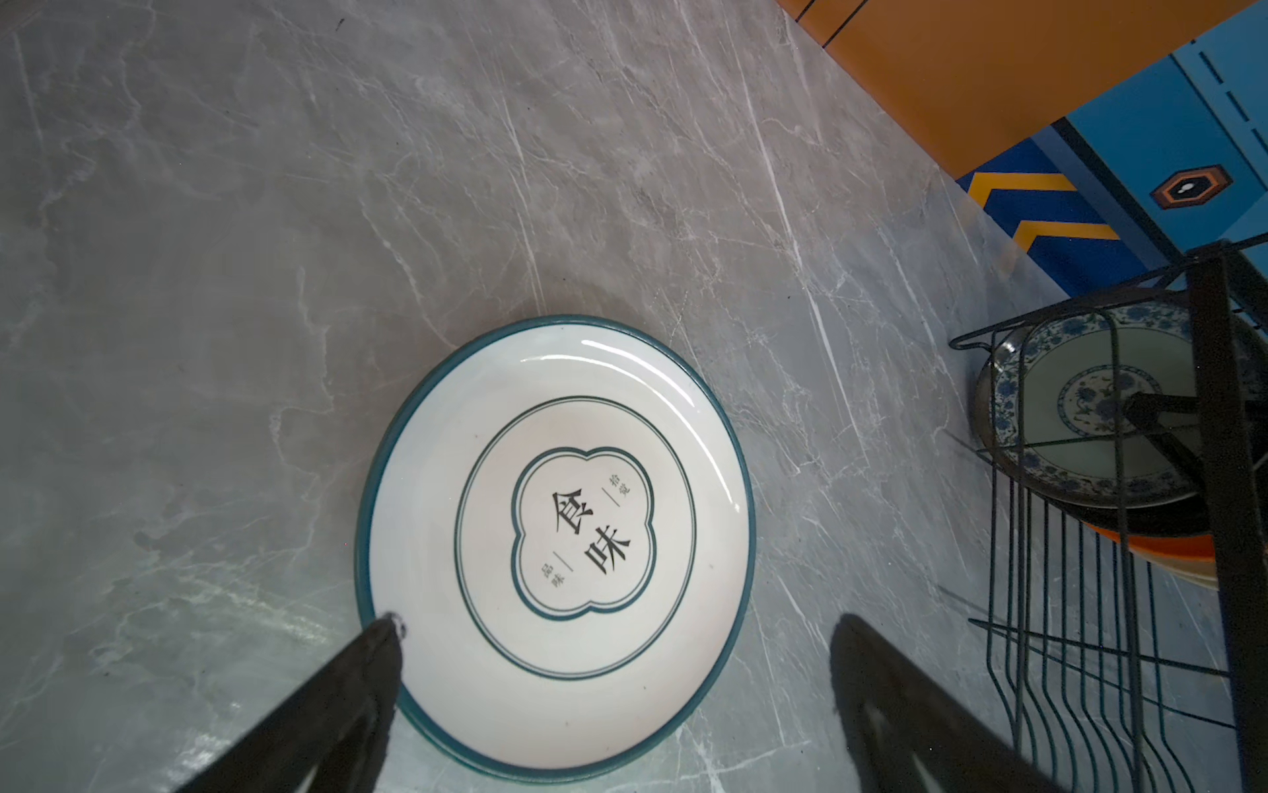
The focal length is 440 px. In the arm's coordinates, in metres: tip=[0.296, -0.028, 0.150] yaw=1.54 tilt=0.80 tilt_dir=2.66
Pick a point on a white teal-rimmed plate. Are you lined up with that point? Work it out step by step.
White teal-rimmed plate: pixel (557, 532)
Going straight down, the gripper lands at: (509, 574)
Offset right in the image ~ 0.020 m
Offset up in the image ~ 0.016 m
Image right, in the arm's axes = (cos(yaw), sin(yaw)) = (cos(1.54), sin(1.54)) = (0.031, 1.000)
Image up, in the arm's axes = (-sin(yaw), cos(yaw)) = (-1.000, 0.031)
Move = offset right * image right + offset up * image up = 0.020 * (0.031, 1.000) + 0.016 * (-1.000, 0.031) = (-0.015, 0.020) m
New position = tip + move = (0.296, -0.028) + (-0.015, 0.020) = (0.281, -0.008) m
Distance to move = sqrt((-0.015)**2 + 0.020**2) = 0.025 m
Lined up (within 0.02 m)? 0.025 >= 0.02, so no
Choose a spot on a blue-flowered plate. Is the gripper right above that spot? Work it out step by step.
Blue-flowered plate: pixel (1067, 386)
Going straight down, the gripper lands at: (509, 574)
Offset right in the image ~ 0.418 m
Offset up in the image ~ 0.109 m
Image right, in the arm's axes = (cos(yaw), sin(yaw)) = (cos(1.54), sin(1.54)) = (0.031, 1.000)
Image up, in the arm's axes = (-sin(yaw), cos(yaw)) = (-1.000, 0.031)
Move = offset right * image right + offset up * image up = 0.418 * (0.031, 1.000) + 0.109 * (-1.000, 0.031) = (-0.096, 0.421) m
New position = tip + move = (0.296, -0.028) + (-0.096, 0.421) = (0.200, 0.393) m
Distance to move = sqrt((-0.096)**2 + 0.421**2) = 0.432 m
Lined up (within 0.02 m)? 0.432 >= 0.02, so no
